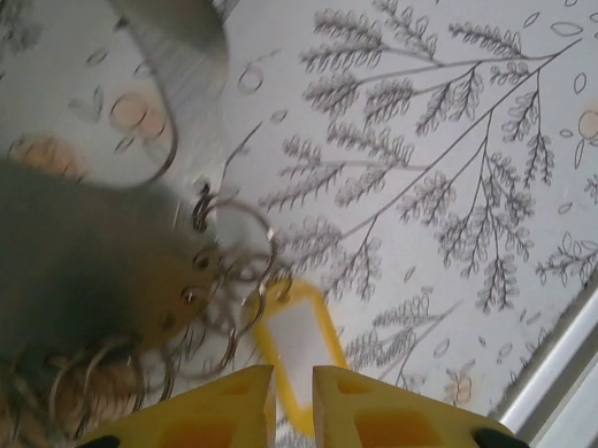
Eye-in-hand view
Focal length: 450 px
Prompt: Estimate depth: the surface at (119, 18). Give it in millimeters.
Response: Maybe 108mm.

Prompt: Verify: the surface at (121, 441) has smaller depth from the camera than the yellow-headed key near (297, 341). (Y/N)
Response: Y

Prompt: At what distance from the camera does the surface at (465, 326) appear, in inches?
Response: That's 5.6in.

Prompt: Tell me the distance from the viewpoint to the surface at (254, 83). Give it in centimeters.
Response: Around 11.8cm.

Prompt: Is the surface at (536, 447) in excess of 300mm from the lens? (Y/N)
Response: N

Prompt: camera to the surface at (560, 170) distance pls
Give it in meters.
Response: 0.145m, roughly.

